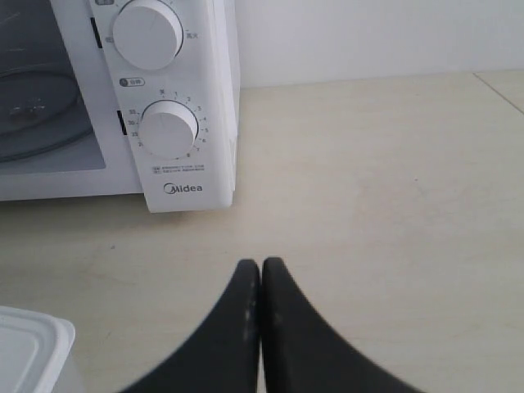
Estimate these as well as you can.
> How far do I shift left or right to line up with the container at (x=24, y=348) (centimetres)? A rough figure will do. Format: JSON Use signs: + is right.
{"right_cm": -12}
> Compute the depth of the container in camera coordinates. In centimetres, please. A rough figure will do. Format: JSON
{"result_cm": 21}
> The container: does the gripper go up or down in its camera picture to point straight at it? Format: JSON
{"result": "down"}
